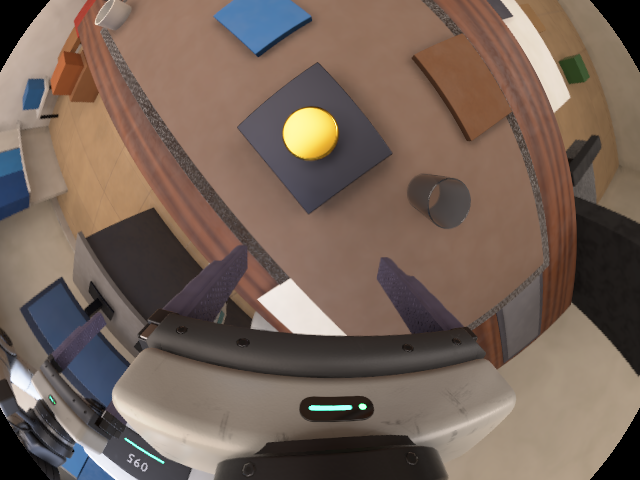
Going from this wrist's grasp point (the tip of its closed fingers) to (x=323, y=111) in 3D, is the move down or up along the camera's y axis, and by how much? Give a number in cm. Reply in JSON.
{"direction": "up", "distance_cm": 17.5}

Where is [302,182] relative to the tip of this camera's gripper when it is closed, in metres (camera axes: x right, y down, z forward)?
(-0.019, -0.102, 0.088)

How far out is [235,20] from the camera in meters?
0.228

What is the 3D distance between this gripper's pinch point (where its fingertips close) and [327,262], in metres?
0.201

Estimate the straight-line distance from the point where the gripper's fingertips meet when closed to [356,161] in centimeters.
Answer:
15.8

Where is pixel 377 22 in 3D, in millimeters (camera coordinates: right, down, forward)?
(101, -381, 235)

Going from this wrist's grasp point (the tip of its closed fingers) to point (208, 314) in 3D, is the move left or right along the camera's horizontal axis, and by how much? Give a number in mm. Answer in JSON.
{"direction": "left", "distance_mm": 59}

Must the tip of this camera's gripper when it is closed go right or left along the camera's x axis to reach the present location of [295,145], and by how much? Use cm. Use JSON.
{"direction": "left", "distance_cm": 2.4}

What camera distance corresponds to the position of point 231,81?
291mm

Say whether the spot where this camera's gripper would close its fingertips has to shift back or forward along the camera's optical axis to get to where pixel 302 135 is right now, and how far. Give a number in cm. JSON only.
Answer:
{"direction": "forward", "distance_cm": 3.3}

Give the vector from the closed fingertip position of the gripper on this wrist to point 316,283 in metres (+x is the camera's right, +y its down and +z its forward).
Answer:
(-0.001, 0.064, 0.218)

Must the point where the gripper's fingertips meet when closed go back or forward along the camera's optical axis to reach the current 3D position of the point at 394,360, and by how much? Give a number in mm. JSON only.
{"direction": "back", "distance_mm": 144}

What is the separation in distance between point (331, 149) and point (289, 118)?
0.064m

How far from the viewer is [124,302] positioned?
71.6 centimetres

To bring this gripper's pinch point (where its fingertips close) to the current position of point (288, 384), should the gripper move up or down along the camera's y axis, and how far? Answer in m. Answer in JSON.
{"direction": "down", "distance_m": 0.017}

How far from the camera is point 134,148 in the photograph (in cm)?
34.9

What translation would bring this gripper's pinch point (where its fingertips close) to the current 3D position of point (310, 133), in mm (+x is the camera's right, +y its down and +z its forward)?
(-6, -149, 31)

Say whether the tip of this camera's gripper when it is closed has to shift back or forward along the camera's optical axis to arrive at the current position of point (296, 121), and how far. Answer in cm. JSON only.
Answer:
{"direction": "forward", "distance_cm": 2.7}

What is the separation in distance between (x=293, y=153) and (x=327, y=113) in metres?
0.064

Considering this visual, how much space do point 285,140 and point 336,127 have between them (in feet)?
0.208
